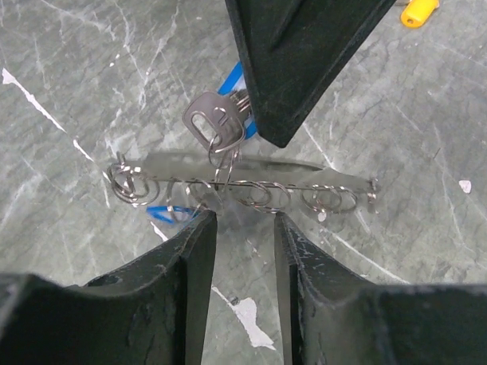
**Question:** Would a rightward swipe starting at the small white scrap at pixel (465, 183), as seen by the camera, head toward the key at pixel (211, 107)?
**Answer:** No

**Question:** If the gripper swept sideways toward the small white scrap at pixel (465, 183), which of its sides, right or left, would the gripper reach last, as seen from the camera?
**Answer:** Right

